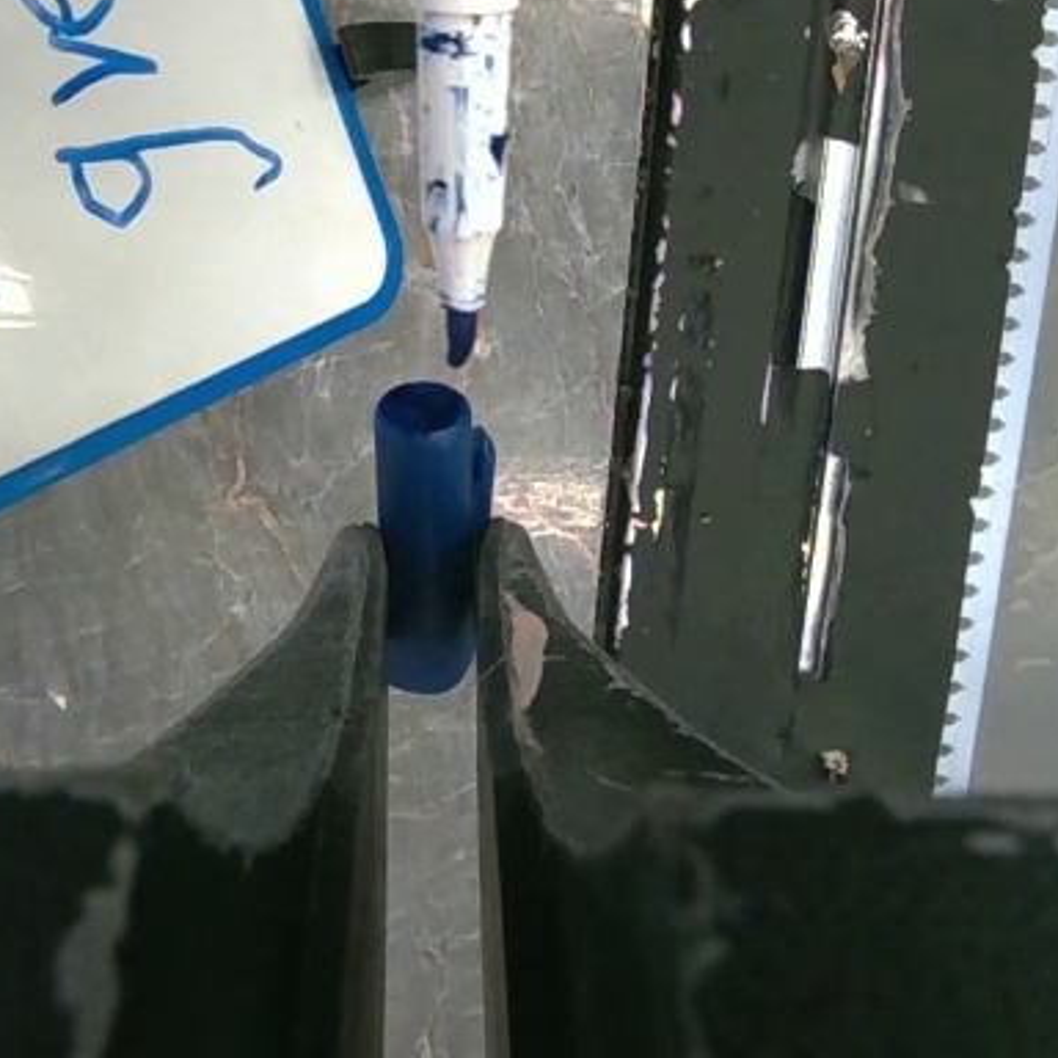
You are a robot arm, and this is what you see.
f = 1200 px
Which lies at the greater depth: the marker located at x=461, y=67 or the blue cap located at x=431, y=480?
The blue cap.
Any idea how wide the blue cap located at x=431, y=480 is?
About 1.1 cm.
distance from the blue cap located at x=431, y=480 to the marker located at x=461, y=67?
About 4.6 cm.
